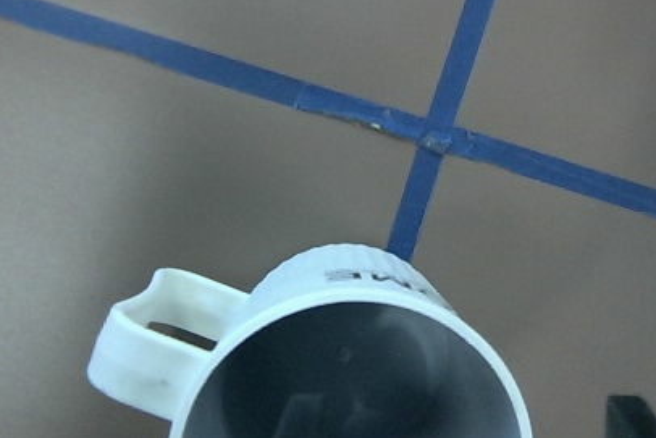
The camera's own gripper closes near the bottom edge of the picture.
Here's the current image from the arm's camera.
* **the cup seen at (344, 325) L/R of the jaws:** Left
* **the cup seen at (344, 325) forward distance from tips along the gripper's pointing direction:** 4.3 inches
